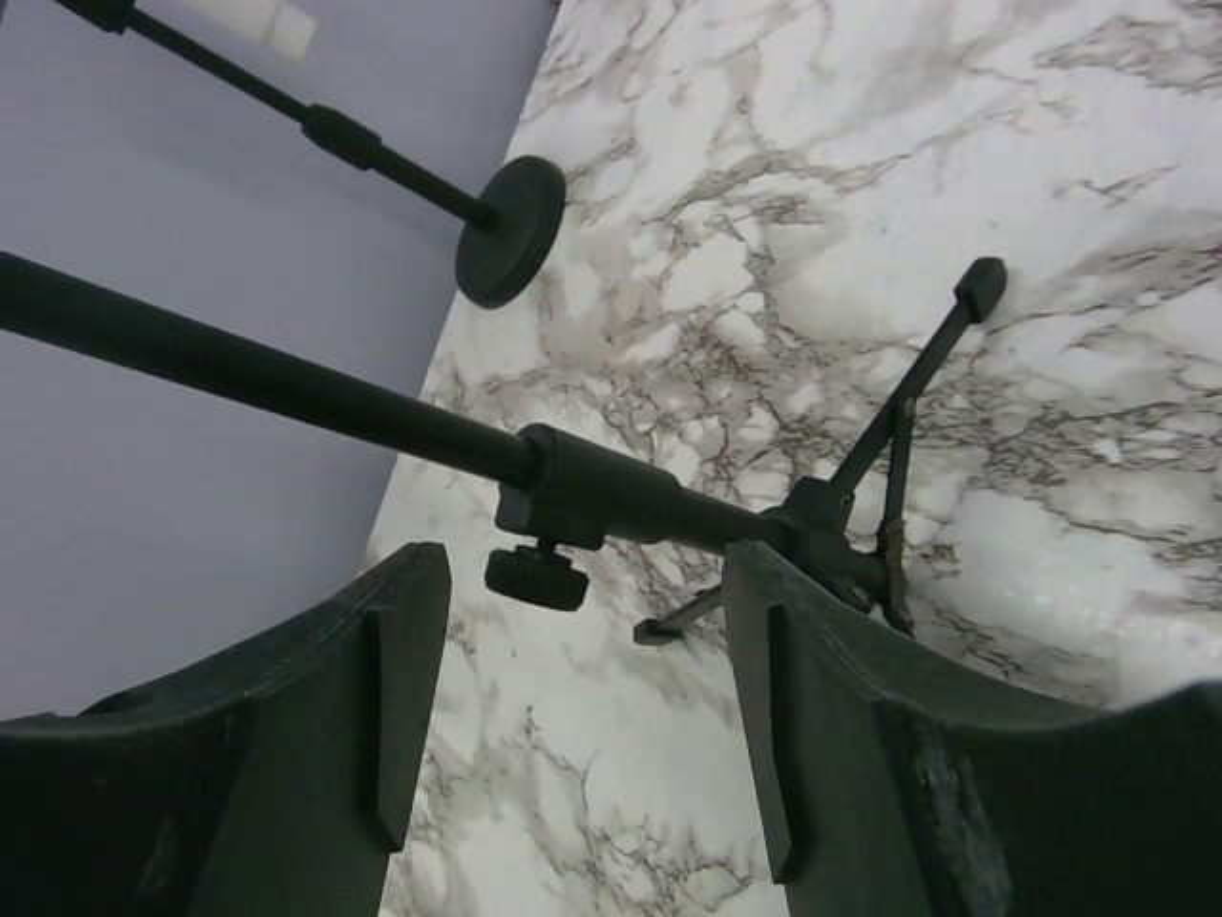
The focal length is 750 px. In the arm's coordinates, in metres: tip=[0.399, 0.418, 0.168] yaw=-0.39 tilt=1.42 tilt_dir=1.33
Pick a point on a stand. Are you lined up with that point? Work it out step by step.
Stand: pixel (510, 220)
Spot straight below the gripper: (926, 669)
Error right in the image ~ -0.204 m
Error up in the image ~ 0.327 m
Image right, in the arm's axes = (cos(yaw), sin(yaw)) = (cos(-0.39), sin(-0.39)) = (0.925, -0.380)
Image up, in the arm's axes = (-sin(yaw), cos(yaw)) = (0.380, 0.925)
Move = error right * image right + error up * image up = -0.204 * (0.925, -0.380) + 0.327 * (0.380, 0.925) = (-0.064, 0.380) m
Goal = tip + move = (0.399, 0.418) + (-0.064, 0.380) = (0.335, 0.798) m
Distance to move = sqrt((-0.064)**2 + 0.380**2) = 0.385 m
Lined up (within 0.02 m)? 0.385 >= 0.02, so no
